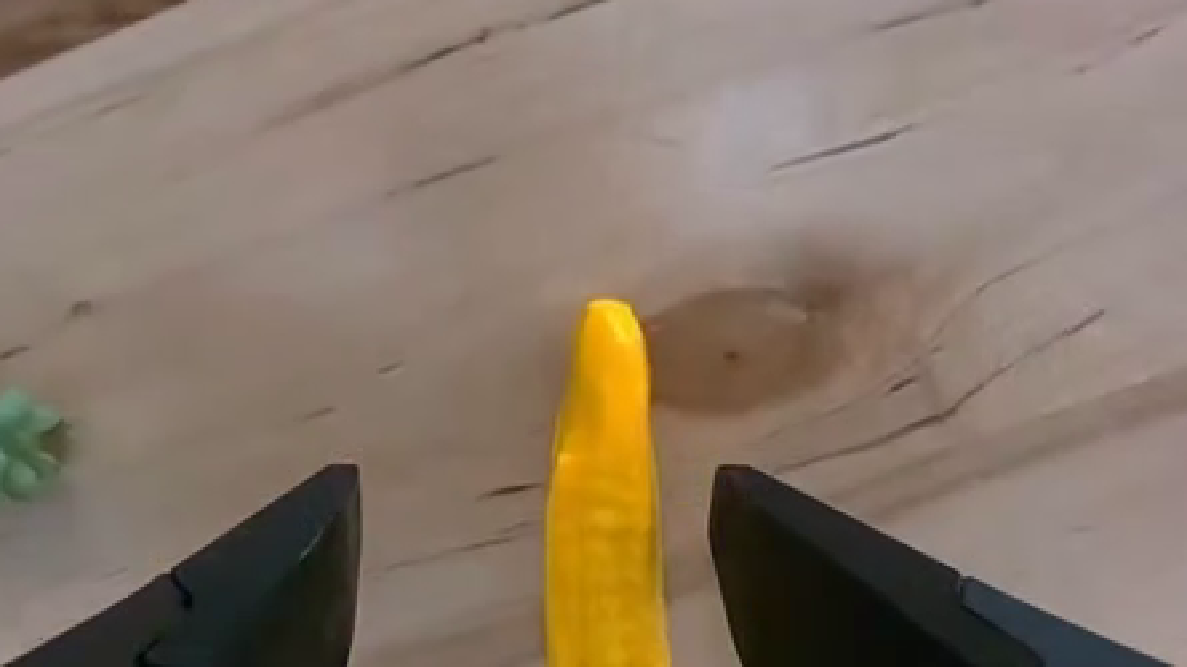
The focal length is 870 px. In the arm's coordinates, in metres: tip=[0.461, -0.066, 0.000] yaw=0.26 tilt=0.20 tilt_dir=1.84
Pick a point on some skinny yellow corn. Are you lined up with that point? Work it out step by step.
Skinny yellow corn: pixel (609, 654)
Where the gripper would land: (555, 508)
Error right in the image ~ 0.007 m
Error up in the image ~ -0.020 m
Image right, in the arm's axes = (cos(yaw), sin(yaw)) = (cos(0.26), sin(0.26)) = (0.966, 0.257)
Image up, in the arm's axes = (-sin(yaw), cos(yaw)) = (-0.257, 0.966)
Move = error right * image right + error up * image up = 0.007 * (0.966, 0.257) + (-0.020) * (-0.257, 0.966) = (0.012, -0.018) m
Target = tip + move = (0.461, -0.066) + (0.012, -0.018) = (0.473, -0.084) m
Distance to move = sqrt(0.012**2 + (-0.018)**2) = 0.022 m
Lined up (within 0.02 m)? 0.022 >= 0.02, so no
